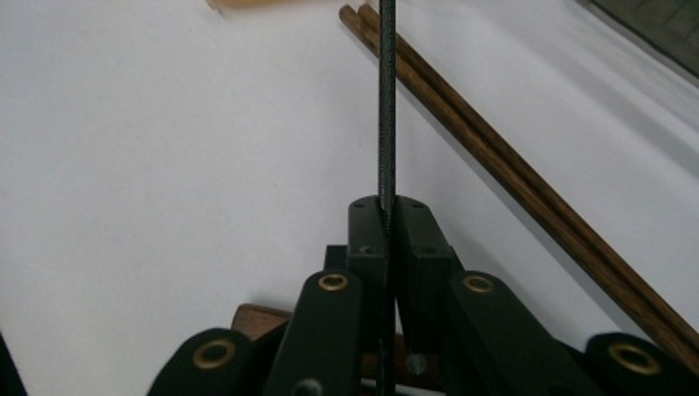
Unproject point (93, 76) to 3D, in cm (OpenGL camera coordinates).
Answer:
(-12.1, 5.8, -16.9)

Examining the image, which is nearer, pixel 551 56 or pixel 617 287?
pixel 617 287

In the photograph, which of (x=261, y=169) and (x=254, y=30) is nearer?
(x=261, y=169)

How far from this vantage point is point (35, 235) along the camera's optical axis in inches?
5.75

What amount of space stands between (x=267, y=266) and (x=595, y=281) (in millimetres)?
113

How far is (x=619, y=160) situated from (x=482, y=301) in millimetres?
106

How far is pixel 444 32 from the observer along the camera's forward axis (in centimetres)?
15.4

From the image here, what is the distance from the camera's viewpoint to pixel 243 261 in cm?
13.3

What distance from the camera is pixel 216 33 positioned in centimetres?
16.8

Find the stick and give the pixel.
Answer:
[388,99]

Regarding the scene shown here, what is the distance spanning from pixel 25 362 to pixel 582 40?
0.248 metres

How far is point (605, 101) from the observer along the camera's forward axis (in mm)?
137

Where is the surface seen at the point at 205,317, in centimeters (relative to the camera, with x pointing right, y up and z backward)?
(-5.2, -4.3, -12.8)

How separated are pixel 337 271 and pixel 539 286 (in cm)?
8.3

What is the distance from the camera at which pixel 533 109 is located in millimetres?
140

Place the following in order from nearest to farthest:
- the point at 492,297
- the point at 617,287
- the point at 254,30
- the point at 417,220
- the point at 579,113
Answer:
the point at 492,297
the point at 417,220
the point at 617,287
the point at 579,113
the point at 254,30

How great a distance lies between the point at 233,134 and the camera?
0.150m

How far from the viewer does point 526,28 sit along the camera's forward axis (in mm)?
151
